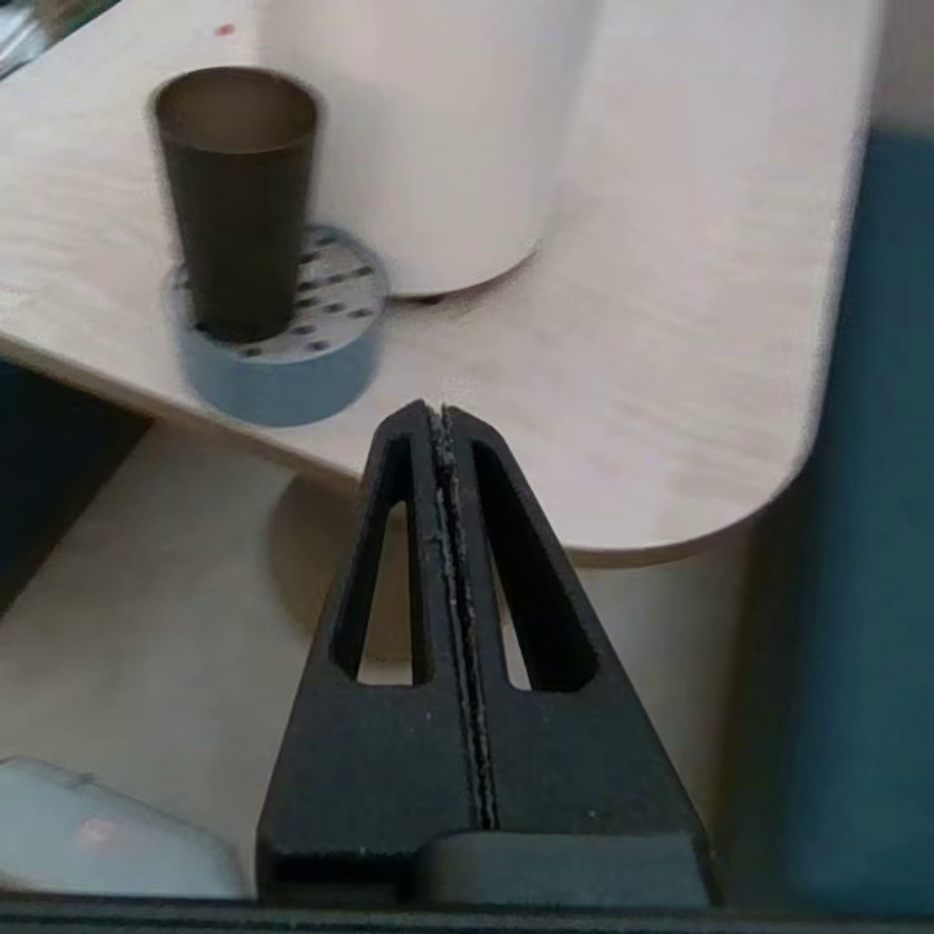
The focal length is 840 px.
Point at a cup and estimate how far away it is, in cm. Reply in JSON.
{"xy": [235, 114], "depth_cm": 39.0}
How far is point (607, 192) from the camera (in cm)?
59.5
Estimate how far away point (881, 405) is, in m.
0.87
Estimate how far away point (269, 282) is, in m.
0.41
